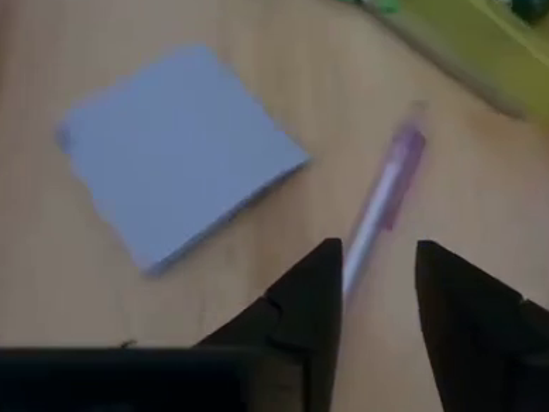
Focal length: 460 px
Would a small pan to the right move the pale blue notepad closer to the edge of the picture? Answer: yes
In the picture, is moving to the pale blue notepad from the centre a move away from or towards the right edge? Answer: away from
